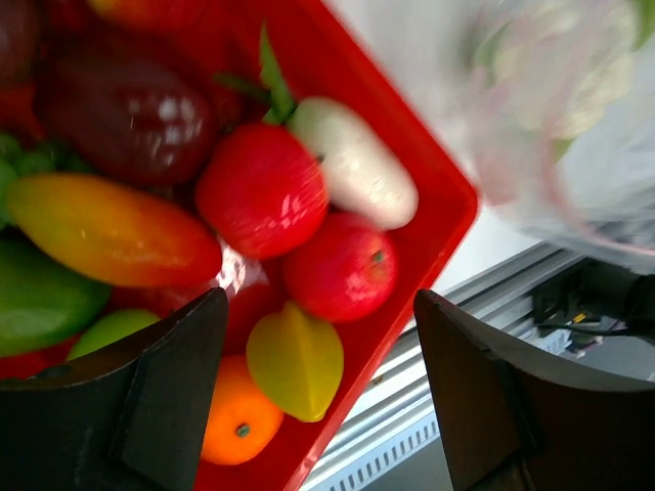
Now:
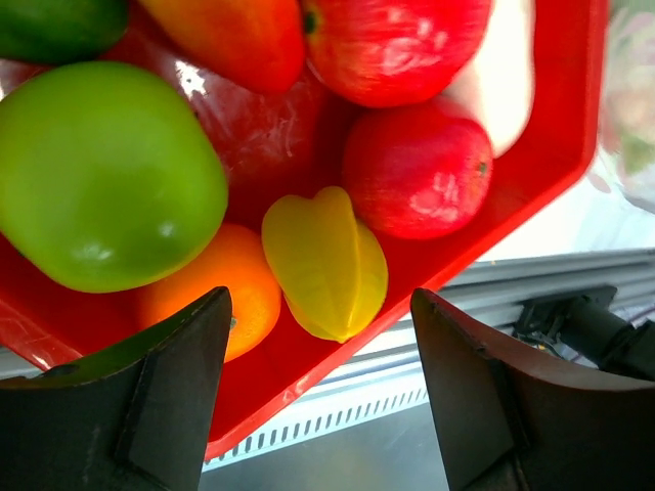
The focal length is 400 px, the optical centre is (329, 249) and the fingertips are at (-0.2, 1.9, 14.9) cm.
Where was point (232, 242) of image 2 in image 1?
[230, 369]
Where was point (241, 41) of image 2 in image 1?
[165, 268]
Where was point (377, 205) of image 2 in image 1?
[319, 307]
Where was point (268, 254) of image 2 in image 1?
[253, 371]
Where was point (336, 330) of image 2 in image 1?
[306, 416]
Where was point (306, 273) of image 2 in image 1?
[280, 377]
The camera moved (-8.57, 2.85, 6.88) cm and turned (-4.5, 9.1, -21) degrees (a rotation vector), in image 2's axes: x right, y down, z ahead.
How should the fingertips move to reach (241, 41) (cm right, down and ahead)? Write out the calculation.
Match in image 1: (165, 268)
Lens distortion: small
With the camera's turn undone = (165, 268) rotated by (4.5, -9.1, 21) degrees = (96, 160)
Shift in x = 96 − 241 = -145 px
Pixels from centre = 96 − 329 = -233 px
Depth = (focal length × move right − pixels from centre × move ahead) / shift = (400 × (-8.57) − (-233) × 6.88) / (-145) = (-3428 − (-1603.04)) / (-145) = -1824.96 / (-145) = 12.6 cm
Right of the camera = (x − centre x) × depth / focal length = (241 − 329) × 12.6 / 400 = -2.8 cm
Down from the camera = (y − centre y) × depth / focal length = (41 − 249) × 12.6 / 400 = -6.6 cm
Offset = (right, down, depth) − fingertips = (-2.8, -6.6, 12.6) − (-0.2, 1.9, 14.9) = (-2.6, -8.5, -2.3) cm
If I closed now, would that point be between the fingertips? no
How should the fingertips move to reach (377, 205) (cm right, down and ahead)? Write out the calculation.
Match in image 1: (319, 307)
Lens distortion: small
With the camera's turn undone = (319, 307) rotated by (4.5, -9.1, 21) degrees = (242, 258)
Shift in x = 242 − 377 = -135 px
Pixels from centre = 242 − 329 = -87 px
Depth = (focal length × move right − pixels from centre × move ahead) / shift = (400 × (-8.57) − (-87) × 6.88) / (-135) = (-3428 − (-598.56)) / (-135) = -2829.44 / (-135) = 21.0 cm
Right of the camera = (x − centre x) × depth / focal length = (377 − 329) × 21.0 / 400 = 2.5 cm
Down from the camera = (y − centre y) × depth / focal length = (205 − 249) × 21.0 / 400 = -2.3 cm
Offset = (right, down, depth) − fingertips = (2.5, -2.3, 21.0) − (-0.2, 1.9, 14.9) = (2.7, -4.2, 6.1) cm
If I closed now, would that point be between the fingertips? no
